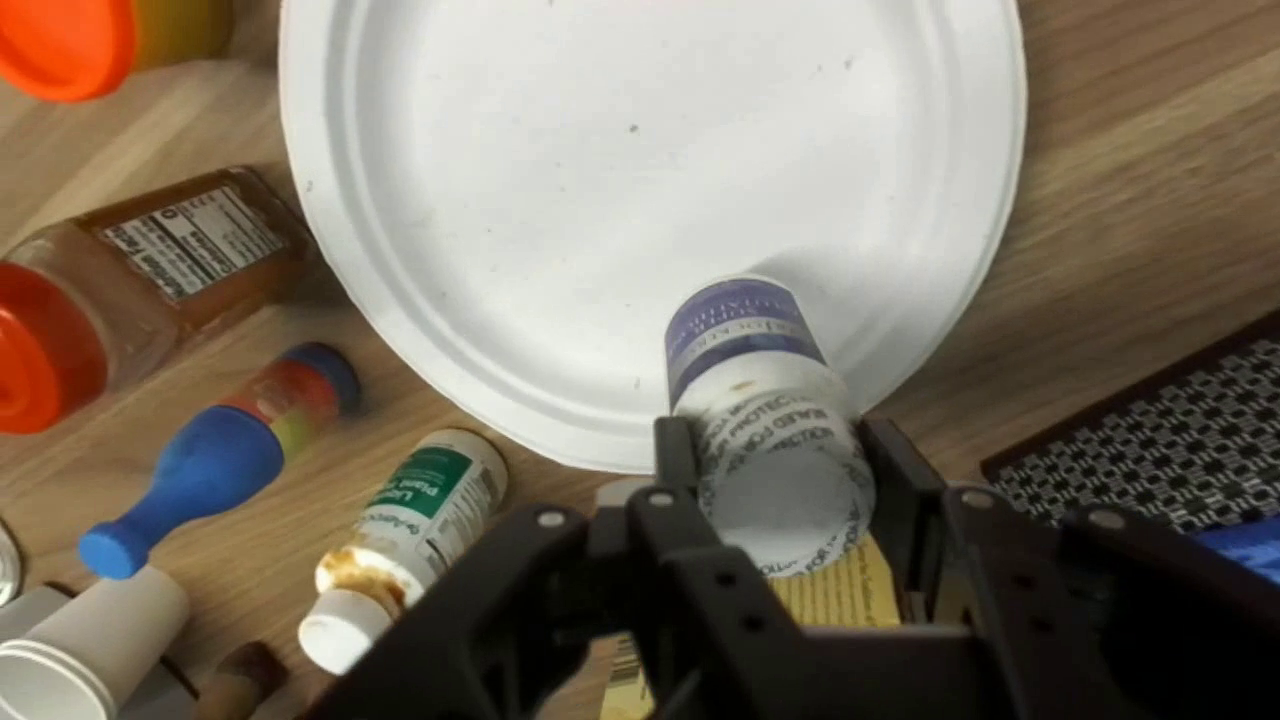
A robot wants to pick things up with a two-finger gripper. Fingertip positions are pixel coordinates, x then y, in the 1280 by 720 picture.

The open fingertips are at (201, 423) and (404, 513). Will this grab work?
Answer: No

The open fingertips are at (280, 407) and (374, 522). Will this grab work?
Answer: No

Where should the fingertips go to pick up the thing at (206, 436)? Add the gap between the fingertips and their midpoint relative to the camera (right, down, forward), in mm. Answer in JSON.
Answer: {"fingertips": [[146, 433], [233, 542]], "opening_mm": 44, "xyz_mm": [-142, 39, 231]}

